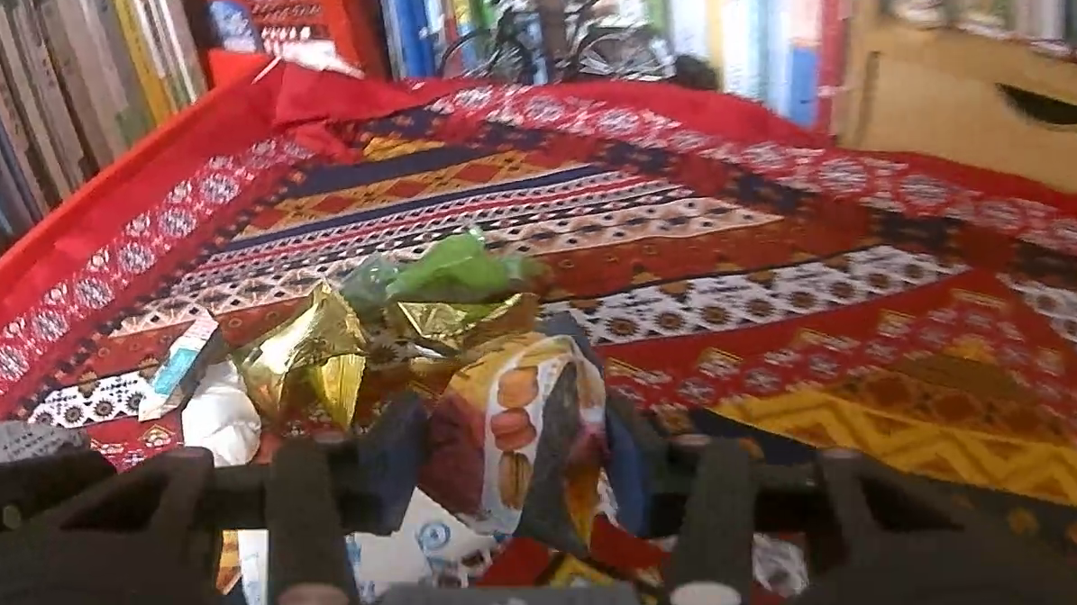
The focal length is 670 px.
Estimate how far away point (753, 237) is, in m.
0.354
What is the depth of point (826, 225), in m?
0.350
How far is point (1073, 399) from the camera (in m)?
0.229
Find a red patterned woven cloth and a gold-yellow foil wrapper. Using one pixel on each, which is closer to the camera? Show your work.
Red patterned woven cloth: pixel (1037, 349), depth ≈ 25.5 cm
Gold-yellow foil wrapper: pixel (321, 346), depth ≈ 29.0 cm
Comparison: 25.5 < 29.0
Closer to the camera: red patterned woven cloth
